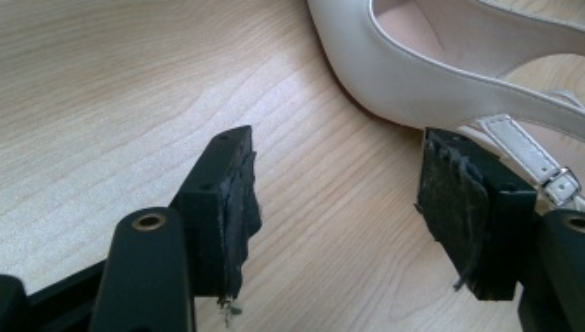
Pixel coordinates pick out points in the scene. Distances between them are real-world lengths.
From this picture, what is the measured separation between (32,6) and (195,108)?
0.254 feet

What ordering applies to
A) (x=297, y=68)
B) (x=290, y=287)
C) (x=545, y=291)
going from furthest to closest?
(x=297, y=68), (x=290, y=287), (x=545, y=291)

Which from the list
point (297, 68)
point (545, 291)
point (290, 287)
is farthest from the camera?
point (297, 68)

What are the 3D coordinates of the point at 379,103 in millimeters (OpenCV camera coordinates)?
(41, -30, 178)

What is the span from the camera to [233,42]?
182 mm

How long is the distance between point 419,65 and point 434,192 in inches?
3.03

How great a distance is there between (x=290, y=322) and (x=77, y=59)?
0.450 feet

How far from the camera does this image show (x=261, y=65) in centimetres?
18.3

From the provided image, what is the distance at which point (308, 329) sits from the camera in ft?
0.503

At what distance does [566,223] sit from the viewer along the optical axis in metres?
0.068

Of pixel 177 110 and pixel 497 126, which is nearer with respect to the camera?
pixel 497 126

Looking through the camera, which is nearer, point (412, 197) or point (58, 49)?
point (58, 49)

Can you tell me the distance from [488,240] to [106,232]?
0.125 m

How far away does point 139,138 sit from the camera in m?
0.153

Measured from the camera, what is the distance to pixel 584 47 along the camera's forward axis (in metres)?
0.156

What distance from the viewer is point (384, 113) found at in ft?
0.594

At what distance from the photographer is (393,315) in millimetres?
168

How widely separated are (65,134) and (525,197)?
0.151 metres

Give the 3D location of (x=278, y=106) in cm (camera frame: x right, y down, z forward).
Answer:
(-0.7, -2.8, 17.9)

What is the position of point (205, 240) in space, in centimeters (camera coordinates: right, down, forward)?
(-1.7, 1.5, 7.7)

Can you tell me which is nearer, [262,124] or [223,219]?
[223,219]

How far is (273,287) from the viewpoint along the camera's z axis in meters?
0.154

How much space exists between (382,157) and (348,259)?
5.6cm
